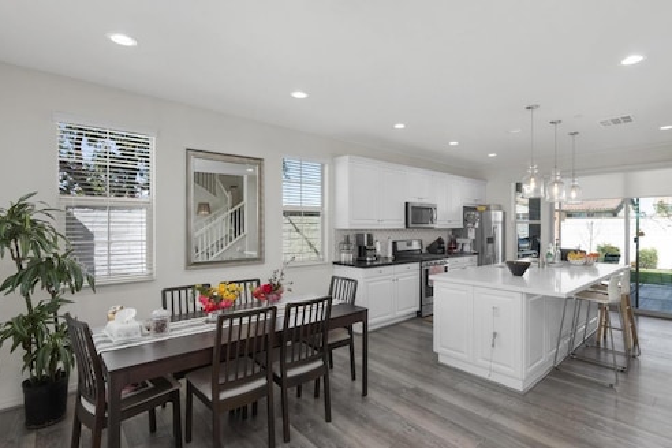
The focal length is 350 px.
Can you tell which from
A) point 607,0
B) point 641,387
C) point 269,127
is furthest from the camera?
point 269,127

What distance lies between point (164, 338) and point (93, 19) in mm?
2044

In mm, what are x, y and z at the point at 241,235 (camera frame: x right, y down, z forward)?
(-1083, 137, 4229)

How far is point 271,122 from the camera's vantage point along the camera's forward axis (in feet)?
14.3

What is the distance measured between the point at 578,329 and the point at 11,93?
592 centimetres

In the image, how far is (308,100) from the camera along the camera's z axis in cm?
361

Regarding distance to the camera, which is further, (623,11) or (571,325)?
(571,325)

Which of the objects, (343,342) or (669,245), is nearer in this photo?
(343,342)

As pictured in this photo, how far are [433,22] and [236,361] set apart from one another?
2.43m

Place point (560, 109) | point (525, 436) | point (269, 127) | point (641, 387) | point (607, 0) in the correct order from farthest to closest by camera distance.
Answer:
1. point (269, 127)
2. point (560, 109)
3. point (641, 387)
4. point (525, 436)
5. point (607, 0)

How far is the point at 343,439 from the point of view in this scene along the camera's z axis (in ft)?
7.80

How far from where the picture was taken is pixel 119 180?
11.4ft

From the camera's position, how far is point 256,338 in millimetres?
2241

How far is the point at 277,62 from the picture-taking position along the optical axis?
2.79 metres

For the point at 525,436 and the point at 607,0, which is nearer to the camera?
the point at 607,0

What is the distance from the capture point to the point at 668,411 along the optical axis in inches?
97.1

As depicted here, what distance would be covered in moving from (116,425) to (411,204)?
4.71 metres

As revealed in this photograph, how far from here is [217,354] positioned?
6.94 feet

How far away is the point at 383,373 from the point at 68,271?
107 inches

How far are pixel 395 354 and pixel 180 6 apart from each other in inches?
141

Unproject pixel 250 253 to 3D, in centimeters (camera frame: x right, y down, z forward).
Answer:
(-99, 35, 429)

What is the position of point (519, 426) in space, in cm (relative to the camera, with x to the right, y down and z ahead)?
(133, 145, 239)

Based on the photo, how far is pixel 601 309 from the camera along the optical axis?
154 inches
